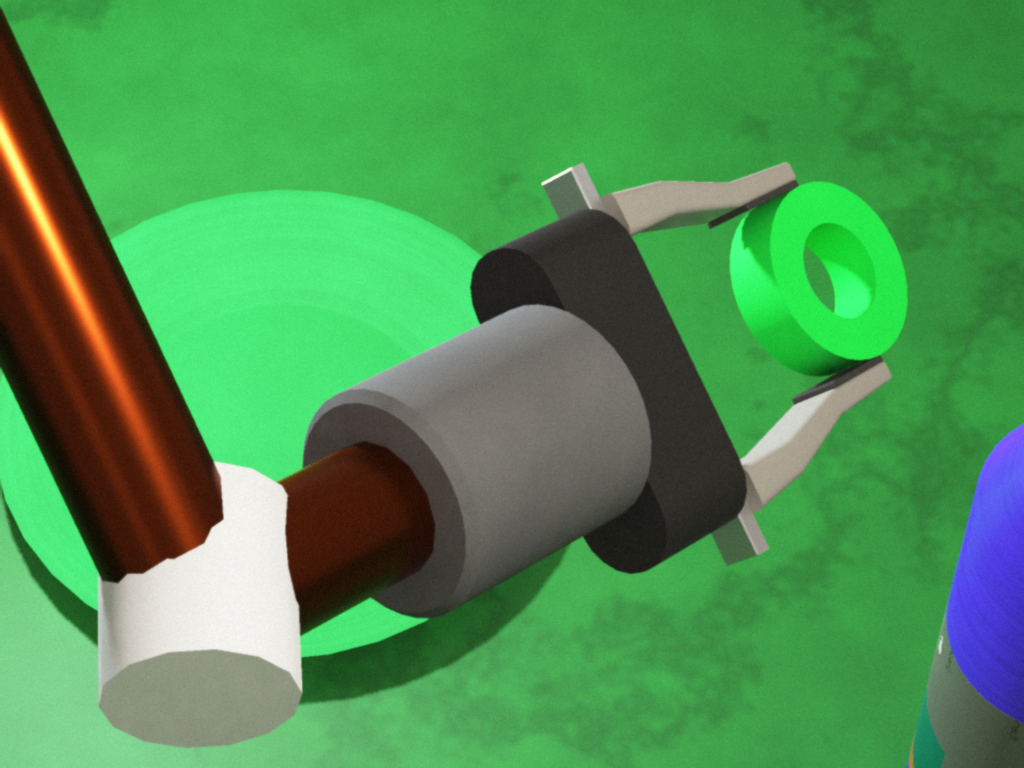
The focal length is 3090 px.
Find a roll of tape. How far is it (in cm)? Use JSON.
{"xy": [788, 292], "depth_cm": 96.8}
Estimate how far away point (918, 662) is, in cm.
128.6
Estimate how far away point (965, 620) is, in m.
1.087
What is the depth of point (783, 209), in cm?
97.7
